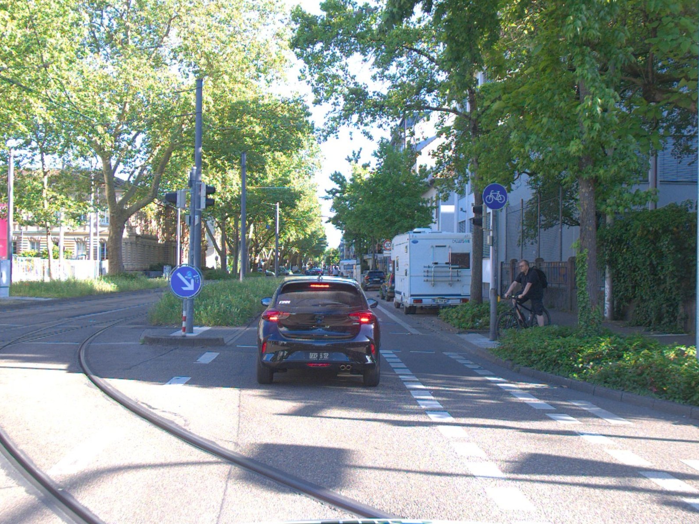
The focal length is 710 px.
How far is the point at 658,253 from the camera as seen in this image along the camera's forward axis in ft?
55.9

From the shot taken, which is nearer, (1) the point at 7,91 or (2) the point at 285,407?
(2) the point at 285,407

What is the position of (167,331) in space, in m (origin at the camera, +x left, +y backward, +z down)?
(4.48, -17.28, 1.63)

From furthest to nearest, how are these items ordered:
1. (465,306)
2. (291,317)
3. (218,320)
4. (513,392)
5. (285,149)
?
(285,149), (465,306), (218,320), (513,392), (291,317)

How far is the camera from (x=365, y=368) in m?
8.83

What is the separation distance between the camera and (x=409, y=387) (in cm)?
973

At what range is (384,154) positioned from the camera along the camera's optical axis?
4320 cm

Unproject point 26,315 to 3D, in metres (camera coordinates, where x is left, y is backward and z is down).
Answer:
(10.61, -23.07, 1.67)

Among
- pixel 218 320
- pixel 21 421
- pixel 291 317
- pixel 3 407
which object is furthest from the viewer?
pixel 218 320

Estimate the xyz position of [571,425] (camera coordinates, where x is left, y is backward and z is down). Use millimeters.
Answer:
(-2340, -7488, 1642)

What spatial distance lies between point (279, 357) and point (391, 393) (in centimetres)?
165

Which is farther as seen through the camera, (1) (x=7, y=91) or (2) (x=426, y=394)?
(1) (x=7, y=91)

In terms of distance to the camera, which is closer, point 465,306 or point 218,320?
point 218,320

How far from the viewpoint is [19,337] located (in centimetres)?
1572

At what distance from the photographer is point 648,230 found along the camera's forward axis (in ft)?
55.6

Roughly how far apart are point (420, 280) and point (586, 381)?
46.7 feet

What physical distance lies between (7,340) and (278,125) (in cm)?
3193

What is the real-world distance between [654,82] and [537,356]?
19.3 feet

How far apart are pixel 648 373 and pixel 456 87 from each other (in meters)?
5.64

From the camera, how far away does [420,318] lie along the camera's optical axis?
80.5 feet

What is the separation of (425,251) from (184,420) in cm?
1773

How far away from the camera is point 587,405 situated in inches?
348

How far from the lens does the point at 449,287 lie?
24.3 meters
